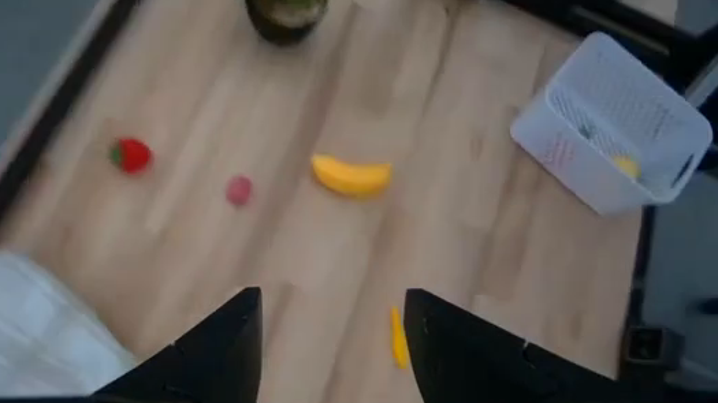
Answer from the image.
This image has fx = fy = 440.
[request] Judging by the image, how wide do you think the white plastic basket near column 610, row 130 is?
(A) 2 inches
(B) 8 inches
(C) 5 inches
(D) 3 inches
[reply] (B)
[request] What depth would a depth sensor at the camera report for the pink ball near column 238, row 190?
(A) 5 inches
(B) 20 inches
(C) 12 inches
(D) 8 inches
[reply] (B)
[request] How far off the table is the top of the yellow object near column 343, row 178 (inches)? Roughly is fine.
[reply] 1 inch
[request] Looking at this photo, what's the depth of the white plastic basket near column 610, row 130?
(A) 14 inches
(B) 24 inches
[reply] (B)
